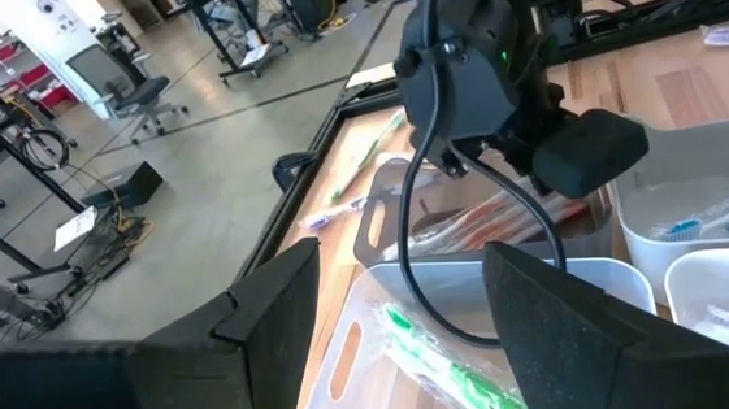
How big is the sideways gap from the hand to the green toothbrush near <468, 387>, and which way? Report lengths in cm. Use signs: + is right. +5.9
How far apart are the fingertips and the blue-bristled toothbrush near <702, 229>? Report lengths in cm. 27.5
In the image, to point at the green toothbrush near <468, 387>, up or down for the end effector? down
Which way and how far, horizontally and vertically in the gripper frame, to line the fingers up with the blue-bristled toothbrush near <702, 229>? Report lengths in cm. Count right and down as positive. [+21.6, +6.9]
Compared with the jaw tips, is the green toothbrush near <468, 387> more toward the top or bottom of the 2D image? bottom
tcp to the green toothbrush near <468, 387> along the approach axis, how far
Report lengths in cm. 11.7
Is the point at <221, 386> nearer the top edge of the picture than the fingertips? no
